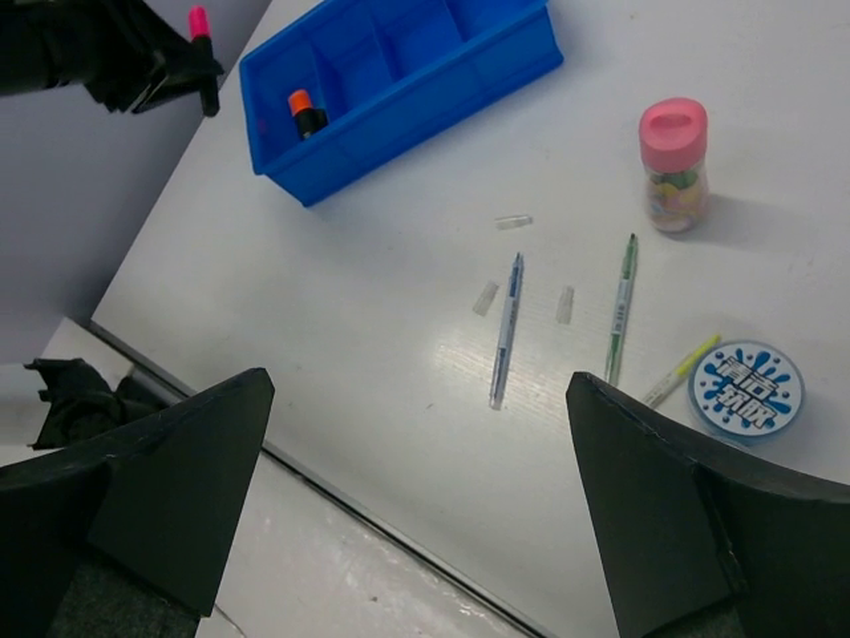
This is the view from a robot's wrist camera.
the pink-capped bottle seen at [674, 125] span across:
4.0 cm
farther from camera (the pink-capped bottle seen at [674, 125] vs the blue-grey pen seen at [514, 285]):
the blue-grey pen
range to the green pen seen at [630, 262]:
44.1 cm
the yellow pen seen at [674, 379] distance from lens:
39.6 cm
